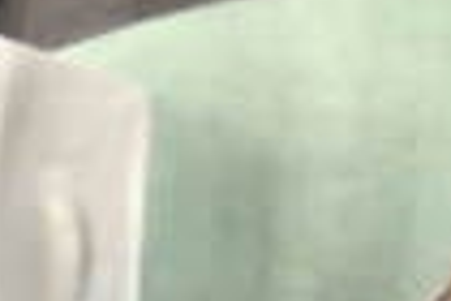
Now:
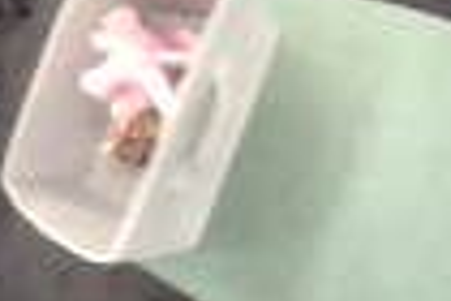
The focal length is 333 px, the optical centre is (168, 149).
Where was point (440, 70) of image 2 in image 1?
[379, 81]
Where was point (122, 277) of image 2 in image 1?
out of view
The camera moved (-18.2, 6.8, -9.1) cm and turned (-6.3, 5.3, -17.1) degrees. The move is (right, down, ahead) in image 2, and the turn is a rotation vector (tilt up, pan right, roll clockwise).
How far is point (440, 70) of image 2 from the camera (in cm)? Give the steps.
In image 1: (379, 81)
Lens distortion: too large to triangulate
Estimated depth ≈ 33.8 cm
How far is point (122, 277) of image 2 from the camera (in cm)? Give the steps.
In image 1: out of view, so can't triangulate
Estimated depth ≈ 143.1 cm
